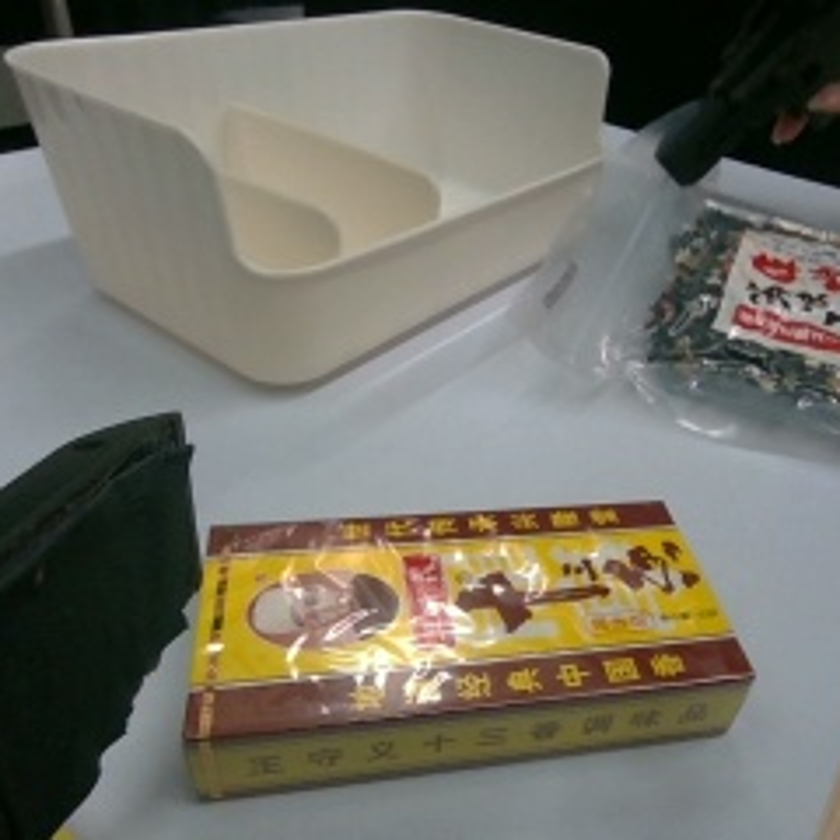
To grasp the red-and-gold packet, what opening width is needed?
approximately 6.0 centimetres

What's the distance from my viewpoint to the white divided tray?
approximately 32.0 centimetres

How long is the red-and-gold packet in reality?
approximately 11.8 centimetres

